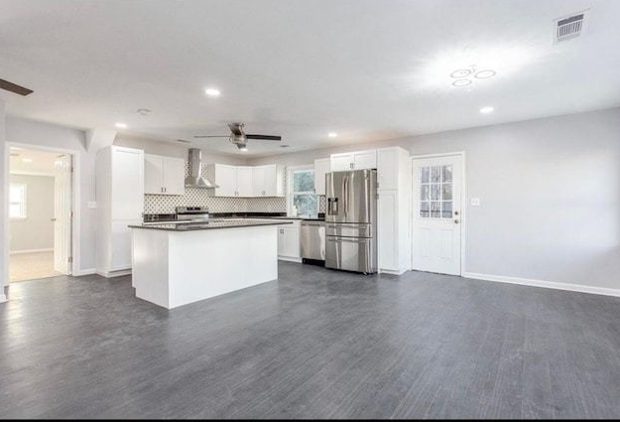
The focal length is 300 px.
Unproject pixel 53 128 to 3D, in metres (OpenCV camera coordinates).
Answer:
(-4.16, -1.33, 4.93)

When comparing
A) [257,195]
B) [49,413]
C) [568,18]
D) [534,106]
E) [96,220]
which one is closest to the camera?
[49,413]

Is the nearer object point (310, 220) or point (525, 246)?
point (525, 246)

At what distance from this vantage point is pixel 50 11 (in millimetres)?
2022

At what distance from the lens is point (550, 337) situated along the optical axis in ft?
8.98

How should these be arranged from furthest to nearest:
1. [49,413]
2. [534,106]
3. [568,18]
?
[534,106] > [568,18] > [49,413]

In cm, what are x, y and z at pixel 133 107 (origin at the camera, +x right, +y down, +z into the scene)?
(-234, -137, 402)

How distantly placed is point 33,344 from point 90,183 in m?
3.54

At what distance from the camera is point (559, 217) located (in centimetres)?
431

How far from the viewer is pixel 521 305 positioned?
11.8 ft

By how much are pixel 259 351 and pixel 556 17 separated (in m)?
3.29

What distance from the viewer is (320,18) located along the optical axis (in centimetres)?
209

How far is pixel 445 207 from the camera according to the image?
207 inches

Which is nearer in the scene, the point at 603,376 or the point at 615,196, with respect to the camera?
the point at 603,376

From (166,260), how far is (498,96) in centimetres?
437

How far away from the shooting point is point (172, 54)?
259 centimetres

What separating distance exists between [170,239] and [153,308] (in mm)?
834

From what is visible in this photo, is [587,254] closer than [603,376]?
No

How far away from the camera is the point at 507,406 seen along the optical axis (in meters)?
1.79

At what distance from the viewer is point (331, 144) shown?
6419 millimetres

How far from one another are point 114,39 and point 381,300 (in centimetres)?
374

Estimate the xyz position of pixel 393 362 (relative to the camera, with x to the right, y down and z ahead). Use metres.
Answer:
(0.63, 1.15, 2.29)

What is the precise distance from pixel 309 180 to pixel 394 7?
5262 mm
